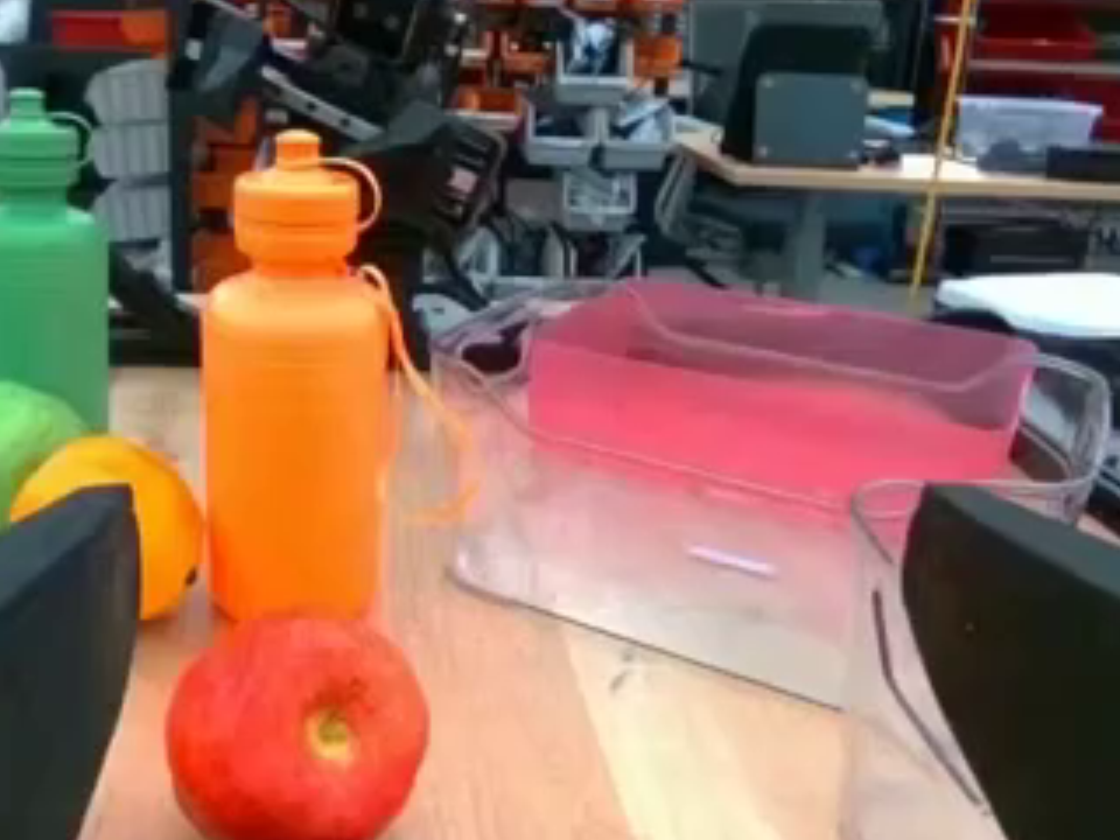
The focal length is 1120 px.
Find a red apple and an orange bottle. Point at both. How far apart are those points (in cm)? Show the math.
Red apple: at (299, 708), depth: about 30.4 cm
Orange bottle: at (299, 313), depth: about 39.3 cm
Offset in the image plane: about 10.9 cm
Depth offset = 39.3 - 30.4 = 8.9 cm
Total distance = sqrt(offset in the image plane^2 + depth offset^2) = sqrt(10.9^2 + 8.9^2) = 14.1 cm
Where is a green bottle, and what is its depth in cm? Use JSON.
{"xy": [33, 239], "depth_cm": 50.0}
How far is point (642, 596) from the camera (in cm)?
49.3
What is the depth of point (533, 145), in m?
2.531
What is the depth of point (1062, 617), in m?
0.082
